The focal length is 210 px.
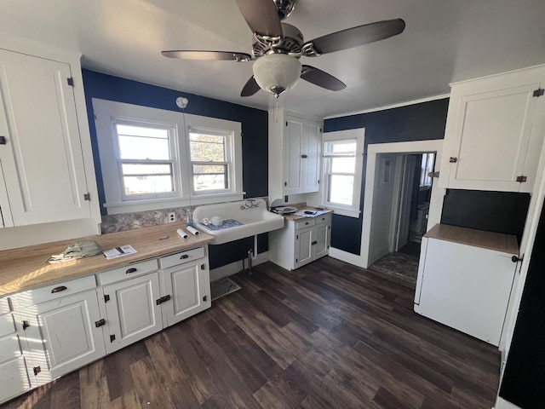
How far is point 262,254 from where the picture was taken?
363 cm

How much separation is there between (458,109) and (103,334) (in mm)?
3886

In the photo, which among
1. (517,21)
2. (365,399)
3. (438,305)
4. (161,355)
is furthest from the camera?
(438,305)

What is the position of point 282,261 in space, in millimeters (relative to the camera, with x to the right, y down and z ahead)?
(159, 922, 3482)

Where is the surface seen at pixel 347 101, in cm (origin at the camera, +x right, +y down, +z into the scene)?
(97, -134, 279)

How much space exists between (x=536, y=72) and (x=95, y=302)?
406 centimetres

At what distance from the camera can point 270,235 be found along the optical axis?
3639mm

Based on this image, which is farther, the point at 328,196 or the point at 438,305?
the point at 328,196

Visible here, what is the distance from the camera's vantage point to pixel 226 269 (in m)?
3.18

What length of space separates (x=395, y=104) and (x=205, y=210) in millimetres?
2915

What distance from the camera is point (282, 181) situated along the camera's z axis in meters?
3.33

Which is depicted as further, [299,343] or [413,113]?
[413,113]

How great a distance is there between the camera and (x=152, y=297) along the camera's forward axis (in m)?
1.99

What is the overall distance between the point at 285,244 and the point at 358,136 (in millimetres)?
2038

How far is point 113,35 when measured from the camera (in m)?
1.41

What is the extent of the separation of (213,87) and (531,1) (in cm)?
234

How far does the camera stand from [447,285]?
7.04 feet

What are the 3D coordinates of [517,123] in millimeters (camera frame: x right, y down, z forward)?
(2176, -715, 1901)

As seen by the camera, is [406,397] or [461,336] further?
[461,336]

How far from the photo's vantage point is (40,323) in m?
1.51

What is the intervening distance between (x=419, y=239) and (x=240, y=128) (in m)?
4.40

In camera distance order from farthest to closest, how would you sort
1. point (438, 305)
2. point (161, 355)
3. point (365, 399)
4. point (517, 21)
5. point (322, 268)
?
point (322, 268) → point (438, 305) → point (161, 355) → point (365, 399) → point (517, 21)

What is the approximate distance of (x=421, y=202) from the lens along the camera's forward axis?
5203mm
